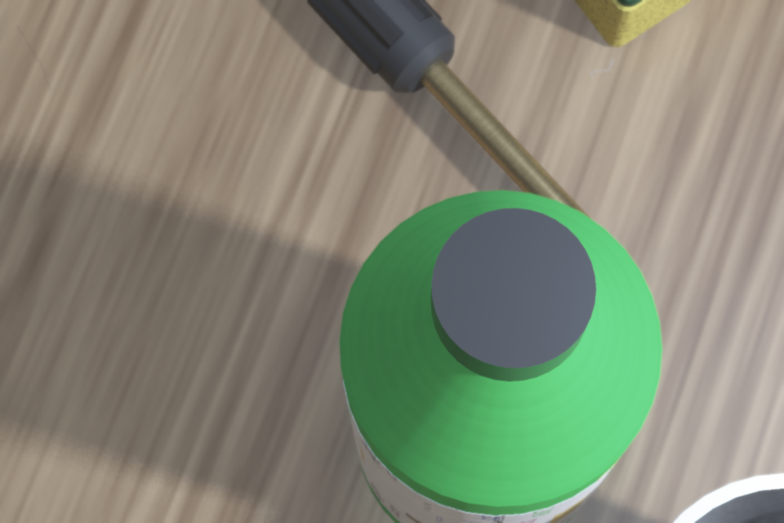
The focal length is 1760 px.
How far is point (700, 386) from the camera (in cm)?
48.4
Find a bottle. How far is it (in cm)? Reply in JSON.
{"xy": [496, 360], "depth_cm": 31.7}
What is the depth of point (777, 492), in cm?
39.5
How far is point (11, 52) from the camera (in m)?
0.51
